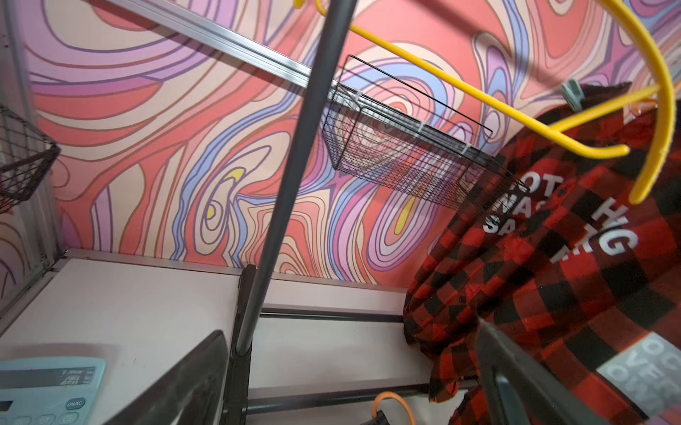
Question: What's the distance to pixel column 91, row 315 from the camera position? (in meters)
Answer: 0.405 m

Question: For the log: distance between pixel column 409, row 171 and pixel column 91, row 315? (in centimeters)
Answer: 67.4 cm

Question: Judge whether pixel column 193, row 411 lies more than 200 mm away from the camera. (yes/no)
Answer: no

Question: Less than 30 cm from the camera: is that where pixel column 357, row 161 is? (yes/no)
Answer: no

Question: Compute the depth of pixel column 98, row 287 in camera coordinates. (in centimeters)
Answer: 44.3 cm

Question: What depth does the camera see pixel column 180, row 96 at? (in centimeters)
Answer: 40.4 cm

